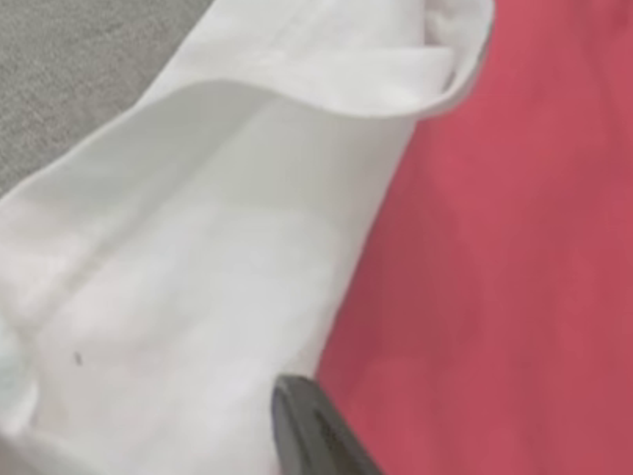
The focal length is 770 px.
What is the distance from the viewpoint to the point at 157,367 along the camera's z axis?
0.113 metres

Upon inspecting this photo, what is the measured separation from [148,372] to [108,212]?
25 mm

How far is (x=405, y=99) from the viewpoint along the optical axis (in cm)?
12.7

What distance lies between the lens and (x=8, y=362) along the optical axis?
93 mm

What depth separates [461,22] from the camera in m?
0.132

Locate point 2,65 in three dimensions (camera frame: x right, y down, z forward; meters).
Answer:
(-0.069, -0.040, 0.166)

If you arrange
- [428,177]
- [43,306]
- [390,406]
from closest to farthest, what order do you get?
[43,306] → [390,406] → [428,177]

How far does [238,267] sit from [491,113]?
110 mm

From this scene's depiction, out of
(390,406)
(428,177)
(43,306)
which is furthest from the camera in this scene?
(428,177)

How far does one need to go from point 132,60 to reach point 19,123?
1.43 inches

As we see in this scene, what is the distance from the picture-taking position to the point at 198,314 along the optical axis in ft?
0.386

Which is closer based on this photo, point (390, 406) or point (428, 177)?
point (390, 406)

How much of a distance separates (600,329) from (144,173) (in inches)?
4.37

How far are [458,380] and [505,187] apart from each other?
2.32 inches

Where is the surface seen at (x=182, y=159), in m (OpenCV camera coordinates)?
(-0.021, -0.012, 0.120)

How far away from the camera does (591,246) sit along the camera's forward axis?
197 millimetres

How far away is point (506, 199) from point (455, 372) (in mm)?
54

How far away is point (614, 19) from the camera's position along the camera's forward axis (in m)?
0.264

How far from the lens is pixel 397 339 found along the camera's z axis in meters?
0.155

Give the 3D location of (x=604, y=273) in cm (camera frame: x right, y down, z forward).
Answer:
(6.3, 0.9, 19.3)

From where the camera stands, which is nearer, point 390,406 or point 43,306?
point 43,306

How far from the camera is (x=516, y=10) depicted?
0.243 m
